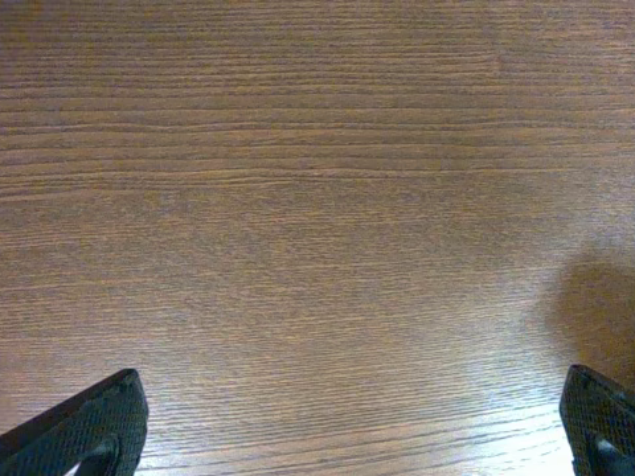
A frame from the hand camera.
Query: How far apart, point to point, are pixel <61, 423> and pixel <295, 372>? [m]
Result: Somewhere around 0.170 m.
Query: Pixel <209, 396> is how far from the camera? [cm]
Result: The depth is 23.7 cm.
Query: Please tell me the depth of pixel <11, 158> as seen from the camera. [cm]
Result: Roughly 22.2 cm from the viewpoint.
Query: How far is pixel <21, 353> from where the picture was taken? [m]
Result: Depth: 0.235 m.
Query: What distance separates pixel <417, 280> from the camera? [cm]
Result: Its depth is about 22.8 cm.
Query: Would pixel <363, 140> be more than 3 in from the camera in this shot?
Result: yes
